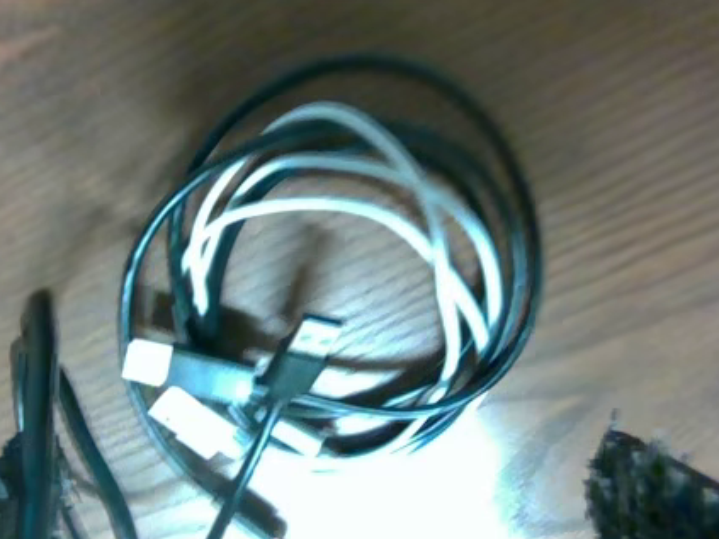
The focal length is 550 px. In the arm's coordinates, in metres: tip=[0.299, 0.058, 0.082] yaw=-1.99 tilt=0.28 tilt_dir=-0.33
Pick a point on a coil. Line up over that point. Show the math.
Coil: pixel (335, 278)
Where the gripper would land: (320, 355)
Error right in the image ~ 0.004 m
Error up in the image ~ 0.025 m
Image right, in the arm's axes = (cos(yaw), sin(yaw)) = (cos(-1.99), sin(-1.99)) = (-0.407, -0.913)
Image up, in the arm's axes = (-sin(yaw), cos(yaw)) = (0.913, -0.407)
Move = error right * image right + error up * image up = 0.004 * (-0.407, -0.913) + 0.025 * (0.913, -0.407) = (0.021, -0.014) m
Goal = tip + move = (0.299, 0.058) + (0.021, -0.014) = (0.320, 0.044) m
Length of the move = sqrt(0.021**2 + (-0.014)**2) = 0.025 m
Lined up before the move (within 0.02 m)? 0.025 >= 0.02, so no
